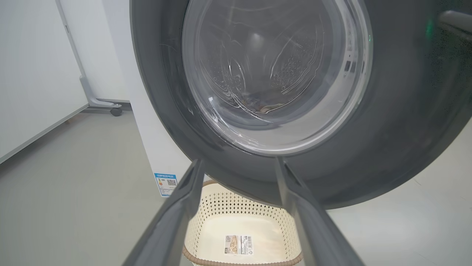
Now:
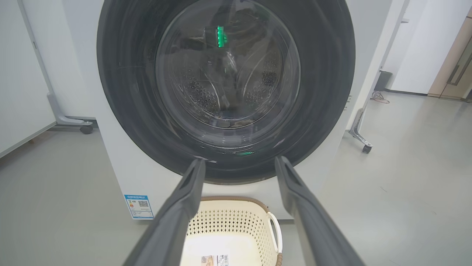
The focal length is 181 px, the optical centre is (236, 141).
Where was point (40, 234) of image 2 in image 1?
[78, 206]
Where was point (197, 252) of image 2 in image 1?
[221, 232]
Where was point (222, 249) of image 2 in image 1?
[245, 231]
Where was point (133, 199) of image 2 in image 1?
[162, 178]
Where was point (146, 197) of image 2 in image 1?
[174, 176]
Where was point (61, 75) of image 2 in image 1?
[91, 59]
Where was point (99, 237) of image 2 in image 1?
[131, 211]
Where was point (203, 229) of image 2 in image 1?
[227, 210]
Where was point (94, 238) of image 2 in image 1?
[127, 212]
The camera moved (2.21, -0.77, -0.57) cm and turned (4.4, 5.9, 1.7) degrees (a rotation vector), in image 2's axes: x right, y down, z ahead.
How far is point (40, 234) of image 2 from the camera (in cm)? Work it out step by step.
Same point in image 1: (78, 206)
Lens distortion: too large to triangulate
Estimated depth ≈ 43.4 cm
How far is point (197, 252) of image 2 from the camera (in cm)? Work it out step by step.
Same point in image 1: (221, 232)
Lens distortion: small
Without the rotation = (221, 232) rotated by (-4.4, -5.9, -1.7) degrees = (204, 252)
Disparity in x = 204 - 197 = 7 px, too small to triangulate
Estimated depth ≈ 50.9 cm
